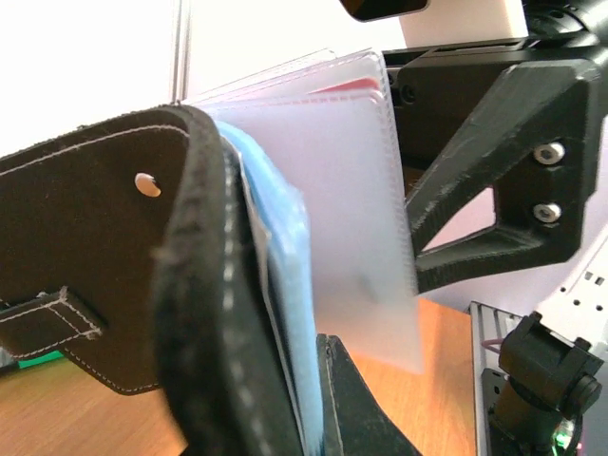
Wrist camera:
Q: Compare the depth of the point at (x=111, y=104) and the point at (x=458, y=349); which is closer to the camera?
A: The point at (x=458, y=349).
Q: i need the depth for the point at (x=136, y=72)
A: 72.6 centimeters.
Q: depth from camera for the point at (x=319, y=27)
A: 68.4 centimeters.
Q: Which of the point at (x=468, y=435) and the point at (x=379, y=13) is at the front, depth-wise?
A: The point at (x=379, y=13).
